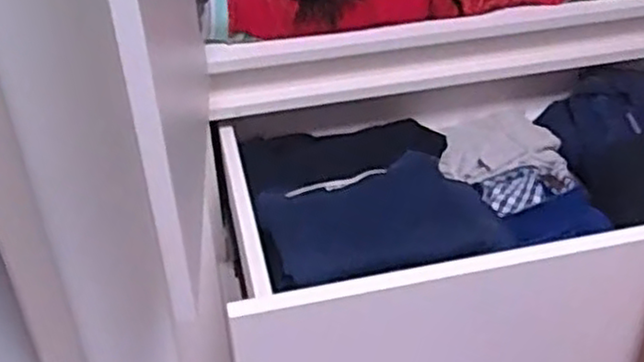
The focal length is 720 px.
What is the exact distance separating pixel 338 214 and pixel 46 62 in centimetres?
43.4

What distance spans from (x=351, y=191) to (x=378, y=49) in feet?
0.730

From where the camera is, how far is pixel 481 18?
3.337 ft

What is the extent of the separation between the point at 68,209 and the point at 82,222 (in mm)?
32

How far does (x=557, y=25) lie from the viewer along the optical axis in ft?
3.444

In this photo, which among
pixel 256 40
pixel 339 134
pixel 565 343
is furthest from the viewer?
pixel 339 134

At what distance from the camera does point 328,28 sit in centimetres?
98.5

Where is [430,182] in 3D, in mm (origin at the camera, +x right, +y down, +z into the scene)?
(138, 1, 918)

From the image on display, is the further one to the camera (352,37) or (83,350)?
(83,350)

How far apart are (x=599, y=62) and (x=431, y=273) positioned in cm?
60.5

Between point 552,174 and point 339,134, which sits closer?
point 552,174

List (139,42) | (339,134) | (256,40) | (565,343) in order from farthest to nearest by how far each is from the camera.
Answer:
(339,134) → (256,40) → (565,343) → (139,42)

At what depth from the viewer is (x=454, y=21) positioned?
100.7 cm

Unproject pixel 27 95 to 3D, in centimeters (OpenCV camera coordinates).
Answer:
(-39.4, -11.6, 95.8)

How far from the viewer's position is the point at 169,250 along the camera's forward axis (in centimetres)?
54.5

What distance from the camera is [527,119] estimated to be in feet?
3.751

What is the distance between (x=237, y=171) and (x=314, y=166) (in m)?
0.153

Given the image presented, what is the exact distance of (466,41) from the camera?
1022mm

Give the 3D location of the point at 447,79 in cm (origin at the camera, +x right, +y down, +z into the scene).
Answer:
(18.2, -14.8, 103.8)

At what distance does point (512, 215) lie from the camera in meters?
0.895

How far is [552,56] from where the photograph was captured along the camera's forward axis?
3.544 feet

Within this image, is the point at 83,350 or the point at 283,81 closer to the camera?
the point at 283,81

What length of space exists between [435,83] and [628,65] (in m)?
0.349
